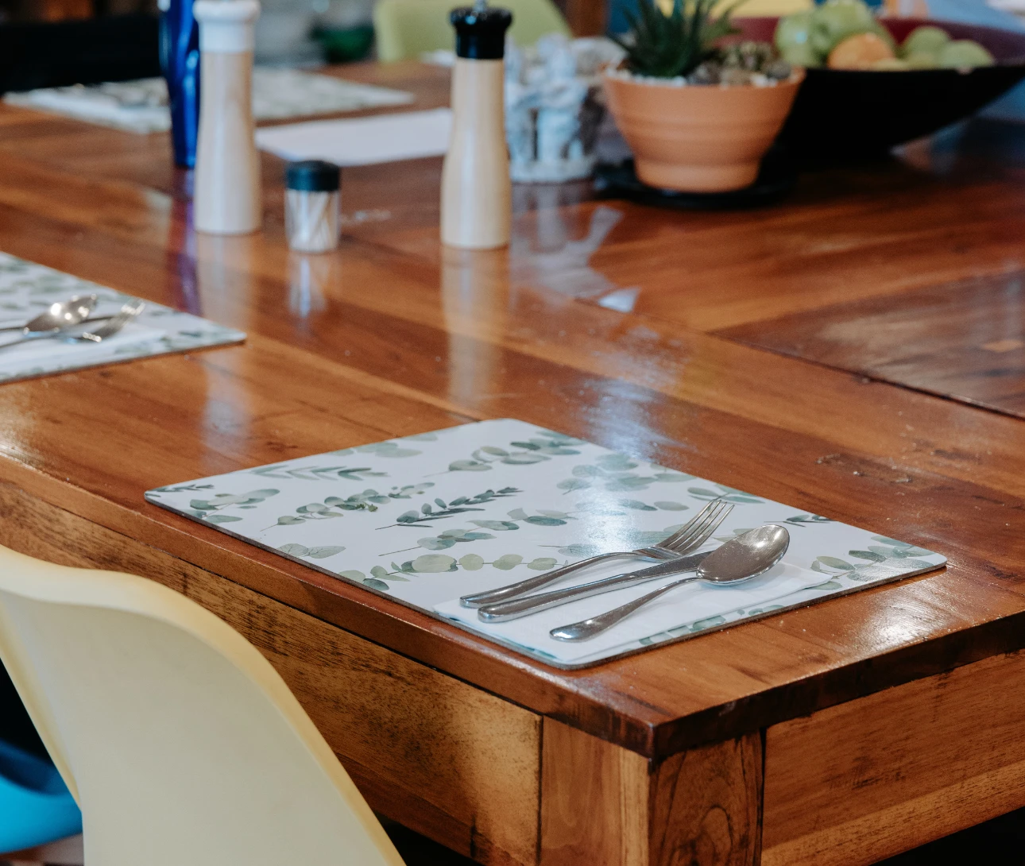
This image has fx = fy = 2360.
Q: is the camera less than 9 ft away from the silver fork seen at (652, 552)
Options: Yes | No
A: Yes
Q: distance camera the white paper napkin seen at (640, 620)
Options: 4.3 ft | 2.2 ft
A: 4.3 ft
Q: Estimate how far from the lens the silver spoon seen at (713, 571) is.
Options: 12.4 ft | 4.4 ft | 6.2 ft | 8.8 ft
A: 4.4 ft
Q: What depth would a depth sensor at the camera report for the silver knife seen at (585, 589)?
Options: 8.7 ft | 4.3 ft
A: 4.3 ft
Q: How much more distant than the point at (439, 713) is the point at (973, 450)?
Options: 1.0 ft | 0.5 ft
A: 1.0 ft
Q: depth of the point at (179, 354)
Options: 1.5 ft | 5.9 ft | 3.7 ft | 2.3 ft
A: 5.9 ft
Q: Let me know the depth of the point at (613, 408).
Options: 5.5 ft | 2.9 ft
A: 5.5 ft
